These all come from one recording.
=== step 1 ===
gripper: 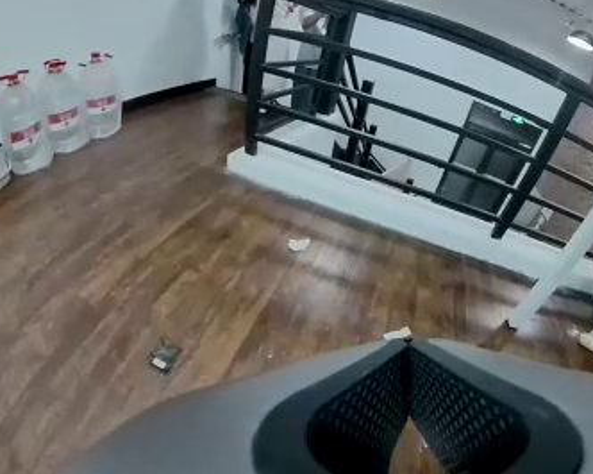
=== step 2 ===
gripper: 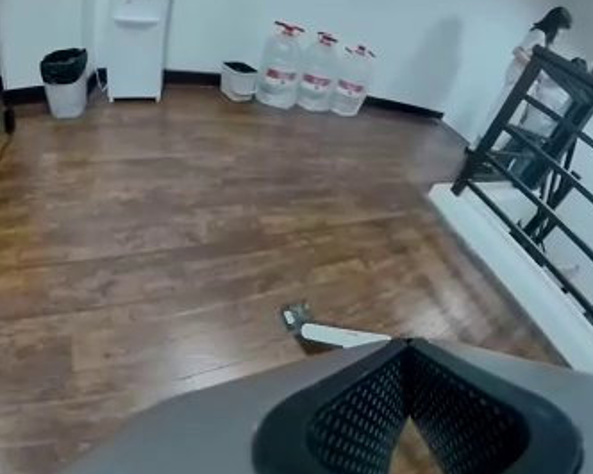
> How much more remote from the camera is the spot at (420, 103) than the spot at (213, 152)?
About 102.0cm
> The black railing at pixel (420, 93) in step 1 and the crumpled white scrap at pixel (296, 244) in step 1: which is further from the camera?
The black railing
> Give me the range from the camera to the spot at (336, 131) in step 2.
About 171.6cm
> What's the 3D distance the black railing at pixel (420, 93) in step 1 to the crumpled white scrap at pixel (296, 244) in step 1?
About 439.2cm
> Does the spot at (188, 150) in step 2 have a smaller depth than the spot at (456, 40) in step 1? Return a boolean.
False
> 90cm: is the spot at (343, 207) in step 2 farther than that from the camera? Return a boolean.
True
